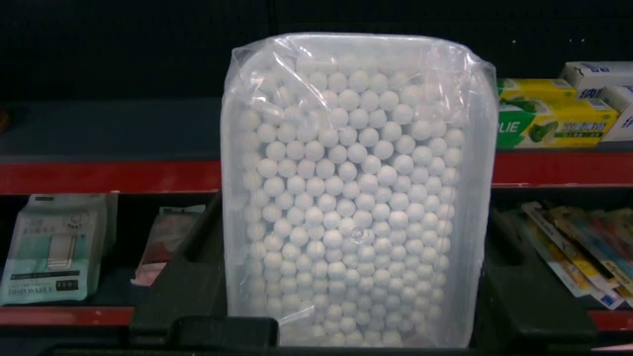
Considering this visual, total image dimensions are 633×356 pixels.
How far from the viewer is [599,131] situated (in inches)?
14.09

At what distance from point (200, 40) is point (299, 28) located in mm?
175

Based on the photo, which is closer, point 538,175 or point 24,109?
point 538,175

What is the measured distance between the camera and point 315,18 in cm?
54.9

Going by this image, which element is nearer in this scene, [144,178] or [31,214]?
[144,178]

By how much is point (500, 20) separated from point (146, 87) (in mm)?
644

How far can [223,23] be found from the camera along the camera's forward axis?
556 millimetres

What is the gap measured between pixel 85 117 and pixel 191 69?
211mm

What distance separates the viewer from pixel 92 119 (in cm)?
45.0

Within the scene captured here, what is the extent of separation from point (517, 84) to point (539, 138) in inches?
3.00

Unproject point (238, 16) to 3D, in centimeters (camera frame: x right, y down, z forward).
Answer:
(-12.7, -26.9, 54.8)

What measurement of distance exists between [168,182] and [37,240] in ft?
1.83

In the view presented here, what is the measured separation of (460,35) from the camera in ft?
1.86

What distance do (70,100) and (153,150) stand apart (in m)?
0.22

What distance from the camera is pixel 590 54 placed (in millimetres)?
582

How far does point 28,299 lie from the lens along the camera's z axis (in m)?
0.67

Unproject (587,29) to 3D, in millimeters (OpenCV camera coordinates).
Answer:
(464, -250, 557)

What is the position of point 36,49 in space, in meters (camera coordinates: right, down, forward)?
(-0.495, -0.226, 0.586)

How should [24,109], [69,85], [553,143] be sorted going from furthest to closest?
[69,85]
[24,109]
[553,143]

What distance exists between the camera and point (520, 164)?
0.36m

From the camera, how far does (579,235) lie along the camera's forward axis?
0.78 meters

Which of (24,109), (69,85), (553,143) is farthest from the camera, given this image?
(69,85)
